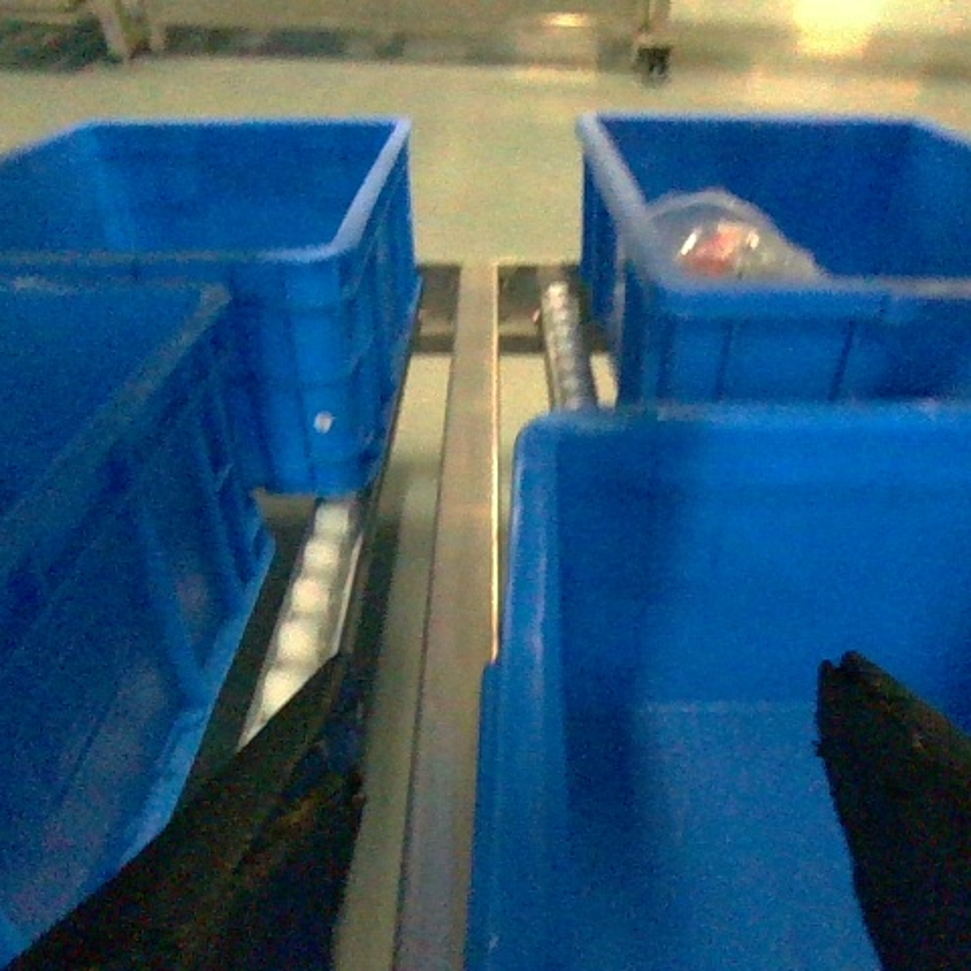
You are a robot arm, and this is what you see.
To get my fingers lined up with the blue crate at column 85, row 682, which way and how far do I move sideways (cm)? Roughly is fine. Say it as you would aloud.
Sixteen centimetres left.
What's the z-distance of the blue crate at column 85, row 682 from the camera (cm)? Roughly is fine. Say it as you would aloud.
Twenty-eight centimetres.
